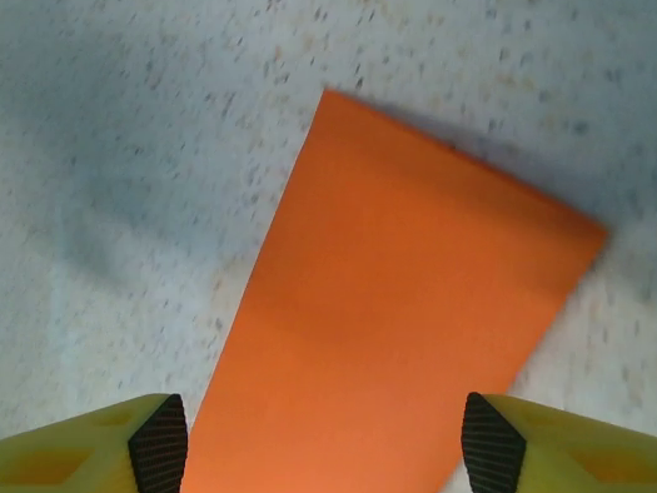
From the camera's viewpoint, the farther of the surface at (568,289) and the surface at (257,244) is the surface at (257,244).
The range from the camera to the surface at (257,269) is 188 mm.
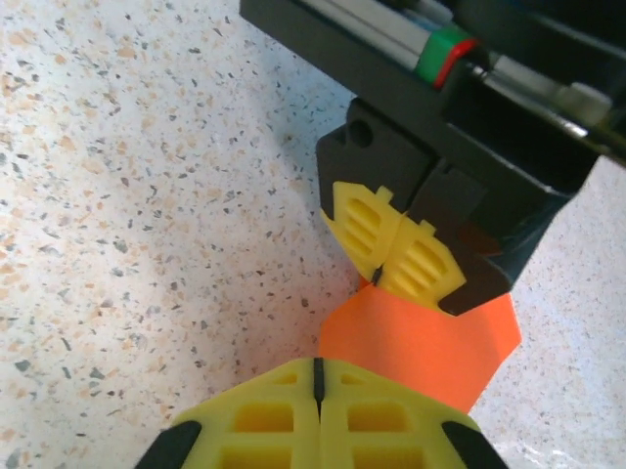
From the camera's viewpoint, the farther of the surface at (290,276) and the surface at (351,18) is the surface at (290,276).
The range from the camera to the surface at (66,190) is 111 mm.
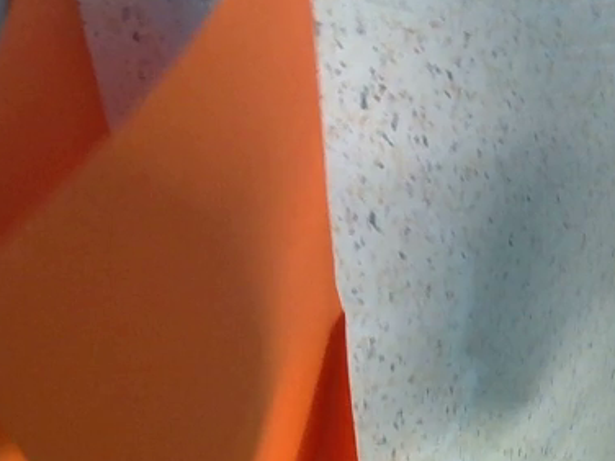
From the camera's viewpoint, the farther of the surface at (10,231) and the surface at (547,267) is the surface at (547,267).
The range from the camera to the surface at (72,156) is 103 mm.
